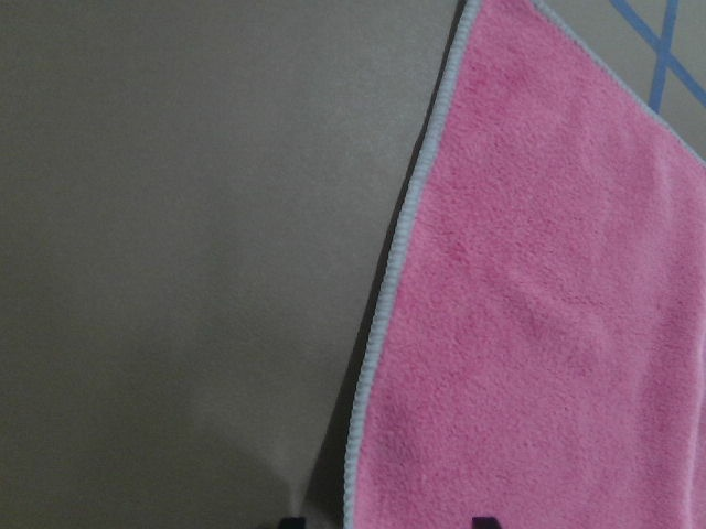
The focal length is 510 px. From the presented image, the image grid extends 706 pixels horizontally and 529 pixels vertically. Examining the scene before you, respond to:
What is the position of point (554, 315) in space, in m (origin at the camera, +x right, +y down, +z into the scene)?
(0.085, 0.021, 0.216)

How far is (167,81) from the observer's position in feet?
0.493

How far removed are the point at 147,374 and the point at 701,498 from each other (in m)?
0.277

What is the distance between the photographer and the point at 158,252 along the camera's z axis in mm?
145

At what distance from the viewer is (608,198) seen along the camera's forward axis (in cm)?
24.3

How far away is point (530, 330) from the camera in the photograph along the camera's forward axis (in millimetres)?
209

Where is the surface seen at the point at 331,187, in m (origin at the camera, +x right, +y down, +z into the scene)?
(-0.007, -0.027, 0.174)

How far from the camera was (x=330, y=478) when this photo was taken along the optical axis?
164mm

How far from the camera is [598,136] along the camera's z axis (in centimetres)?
24.5

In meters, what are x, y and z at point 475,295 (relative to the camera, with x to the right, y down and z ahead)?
(0.047, 0.011, 0.198)

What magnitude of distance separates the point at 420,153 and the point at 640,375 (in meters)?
0.153

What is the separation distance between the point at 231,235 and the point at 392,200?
62 mm

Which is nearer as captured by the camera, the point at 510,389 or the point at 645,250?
the point at 510,389

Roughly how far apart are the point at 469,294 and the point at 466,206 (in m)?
0.034

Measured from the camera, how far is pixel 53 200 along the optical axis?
0.133 m

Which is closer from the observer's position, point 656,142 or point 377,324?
point 377,324

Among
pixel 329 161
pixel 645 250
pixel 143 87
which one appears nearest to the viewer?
pixel 143 87

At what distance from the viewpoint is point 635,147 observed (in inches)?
10.23

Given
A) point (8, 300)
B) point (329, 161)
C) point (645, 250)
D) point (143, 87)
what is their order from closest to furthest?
1. point (8, 300)
2. point (143, 87)
3. point (329, 161)
4. point (645, 250)

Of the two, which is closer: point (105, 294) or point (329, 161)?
point (105, 294)

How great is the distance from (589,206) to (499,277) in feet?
0.223

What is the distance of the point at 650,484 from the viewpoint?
237mm

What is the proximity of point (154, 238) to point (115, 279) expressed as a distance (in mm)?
15
